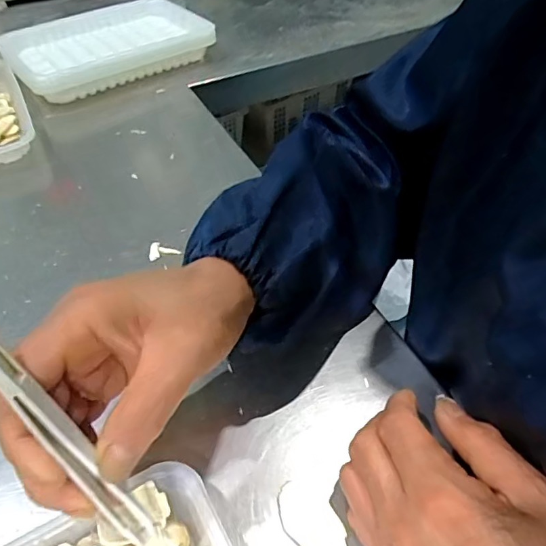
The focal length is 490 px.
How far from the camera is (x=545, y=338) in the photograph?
0.196 m

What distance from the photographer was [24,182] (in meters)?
0.456

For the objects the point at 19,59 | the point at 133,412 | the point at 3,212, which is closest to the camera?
the point at 133,412

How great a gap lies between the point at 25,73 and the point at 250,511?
0.563 meters

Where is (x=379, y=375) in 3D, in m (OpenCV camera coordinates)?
(0.067, 0.064, 0.312)

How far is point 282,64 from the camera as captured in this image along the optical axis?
2.050 feet

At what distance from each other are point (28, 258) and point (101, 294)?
8.64 inches

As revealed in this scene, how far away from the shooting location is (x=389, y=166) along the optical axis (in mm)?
333

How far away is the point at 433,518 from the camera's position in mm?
197

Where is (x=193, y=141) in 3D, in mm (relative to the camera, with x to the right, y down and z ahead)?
(-81, -133, 496)

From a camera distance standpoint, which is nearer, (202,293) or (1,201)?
(202,293)

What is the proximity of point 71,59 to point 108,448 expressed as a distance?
1.946 ft

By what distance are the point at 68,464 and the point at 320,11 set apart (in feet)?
2.321

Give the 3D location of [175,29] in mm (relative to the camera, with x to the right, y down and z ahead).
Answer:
(-133, -330, 662)

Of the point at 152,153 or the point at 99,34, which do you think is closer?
the point at 152,153

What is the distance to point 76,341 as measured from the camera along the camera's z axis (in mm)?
192

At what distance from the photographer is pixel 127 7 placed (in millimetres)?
663

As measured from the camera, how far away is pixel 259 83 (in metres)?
0.631

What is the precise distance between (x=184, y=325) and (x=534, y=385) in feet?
0.454

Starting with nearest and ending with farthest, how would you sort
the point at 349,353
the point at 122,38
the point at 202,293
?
the point at 202,293
the point at 349,353
the point at 122,38

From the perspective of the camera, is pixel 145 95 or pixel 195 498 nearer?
pixel 195 498

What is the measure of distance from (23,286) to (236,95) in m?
0.387

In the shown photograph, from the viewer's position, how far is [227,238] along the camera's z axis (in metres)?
0.249
